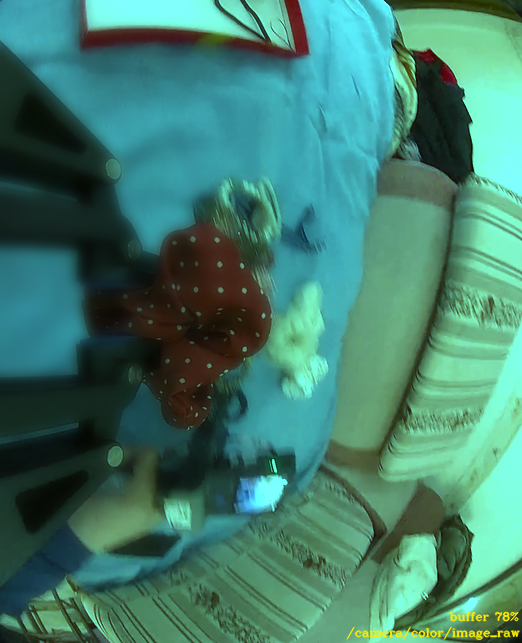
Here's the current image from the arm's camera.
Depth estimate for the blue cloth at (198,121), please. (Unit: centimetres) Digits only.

18.7

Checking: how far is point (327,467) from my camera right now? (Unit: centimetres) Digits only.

69.9

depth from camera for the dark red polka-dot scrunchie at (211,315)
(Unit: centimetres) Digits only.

8.4

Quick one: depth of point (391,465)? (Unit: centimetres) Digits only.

53.1

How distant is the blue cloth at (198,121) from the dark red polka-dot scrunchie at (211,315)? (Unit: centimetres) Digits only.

21.3

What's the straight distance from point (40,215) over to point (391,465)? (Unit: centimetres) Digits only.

72.7

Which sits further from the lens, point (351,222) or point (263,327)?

point (351,222)

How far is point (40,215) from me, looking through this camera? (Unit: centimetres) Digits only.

3.9

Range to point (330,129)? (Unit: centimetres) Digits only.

30.5

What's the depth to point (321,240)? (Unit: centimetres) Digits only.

37.1

